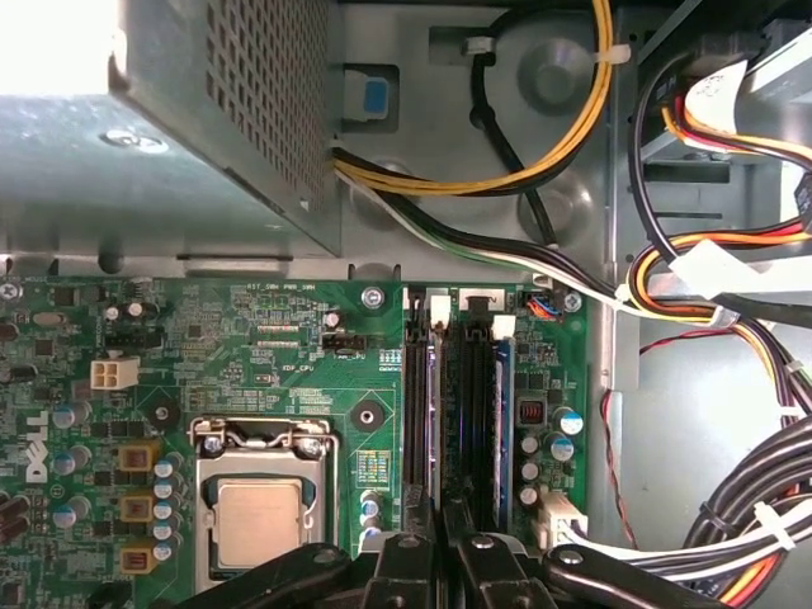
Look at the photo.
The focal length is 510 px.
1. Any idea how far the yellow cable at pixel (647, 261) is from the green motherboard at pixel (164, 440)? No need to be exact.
approx 0.18 m
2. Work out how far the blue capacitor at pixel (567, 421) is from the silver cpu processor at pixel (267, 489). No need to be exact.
Around 0.11 m.
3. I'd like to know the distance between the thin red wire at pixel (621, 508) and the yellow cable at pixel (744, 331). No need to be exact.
Best guess: 0.08 m.
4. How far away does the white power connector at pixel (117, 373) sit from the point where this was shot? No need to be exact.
Somewhere near 0.17 m.
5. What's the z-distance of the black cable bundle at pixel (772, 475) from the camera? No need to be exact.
Somewhere near 0.13 m.
